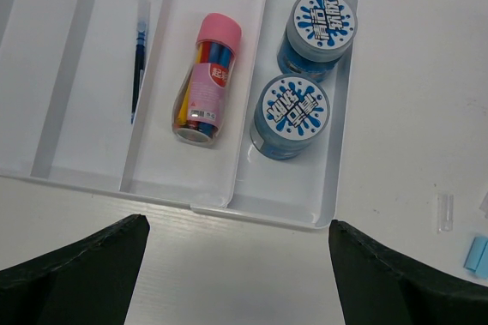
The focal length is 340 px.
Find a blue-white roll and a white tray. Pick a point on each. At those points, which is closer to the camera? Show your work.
Blue-white roll: pixel (292, 111), depth ~ 29.3 cm
White tray: pixel (56, 38), depth ~ 34.8 cm
Compare the depths: 29.3 < 34.8
Closer: blue-white roll
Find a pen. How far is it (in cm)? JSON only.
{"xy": [143, 10], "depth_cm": 36.2}
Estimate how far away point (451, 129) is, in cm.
38.7
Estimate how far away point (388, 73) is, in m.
0.39
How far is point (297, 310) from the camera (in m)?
0.34
